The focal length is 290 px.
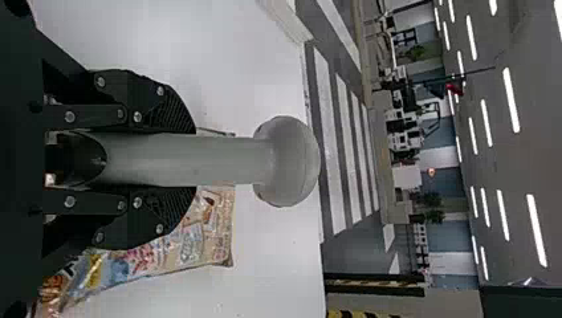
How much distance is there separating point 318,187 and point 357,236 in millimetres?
1608

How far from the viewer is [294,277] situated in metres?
0.570

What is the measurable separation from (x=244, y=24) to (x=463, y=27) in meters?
10.313

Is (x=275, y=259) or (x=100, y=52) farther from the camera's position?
(x=275, y=259)

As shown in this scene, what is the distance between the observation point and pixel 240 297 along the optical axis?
41.1cm

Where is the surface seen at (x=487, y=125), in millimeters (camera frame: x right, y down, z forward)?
(5249, -848, 7437)

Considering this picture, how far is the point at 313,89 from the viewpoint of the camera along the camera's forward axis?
326.2 cm

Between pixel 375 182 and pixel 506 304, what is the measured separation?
5.139 meters

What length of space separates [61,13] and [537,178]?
6.296 m

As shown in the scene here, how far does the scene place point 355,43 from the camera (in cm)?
637.9

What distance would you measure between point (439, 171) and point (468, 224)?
2691mm

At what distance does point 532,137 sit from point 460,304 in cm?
392.0

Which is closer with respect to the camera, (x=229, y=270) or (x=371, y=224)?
(x=229, y=270)

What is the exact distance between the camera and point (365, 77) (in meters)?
6.518

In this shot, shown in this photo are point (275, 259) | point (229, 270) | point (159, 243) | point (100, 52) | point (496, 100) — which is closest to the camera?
point (159, 243)

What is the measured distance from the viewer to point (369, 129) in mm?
6404

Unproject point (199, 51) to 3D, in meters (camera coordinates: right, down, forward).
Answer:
(-0.124, -0.154, 0.414)

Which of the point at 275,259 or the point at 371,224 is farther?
the point at 371,224

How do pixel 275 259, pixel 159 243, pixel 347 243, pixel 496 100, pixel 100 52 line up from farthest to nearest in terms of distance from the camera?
pixel 496 100 > pixel 347 243 > pixel 275 259 > pixel 100 52 > pixel 159 243

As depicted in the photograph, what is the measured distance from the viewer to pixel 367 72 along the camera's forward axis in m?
6.561

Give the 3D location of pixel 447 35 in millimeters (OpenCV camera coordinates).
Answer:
(6366, -4834, 11239)

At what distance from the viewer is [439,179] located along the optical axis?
44.665 feet

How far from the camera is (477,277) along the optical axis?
1267.4 centimetres
